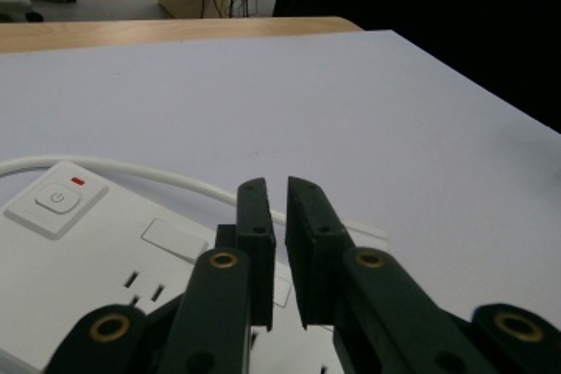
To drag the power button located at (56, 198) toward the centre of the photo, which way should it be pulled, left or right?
right
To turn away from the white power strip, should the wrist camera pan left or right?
right
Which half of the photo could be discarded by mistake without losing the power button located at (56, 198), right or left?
right
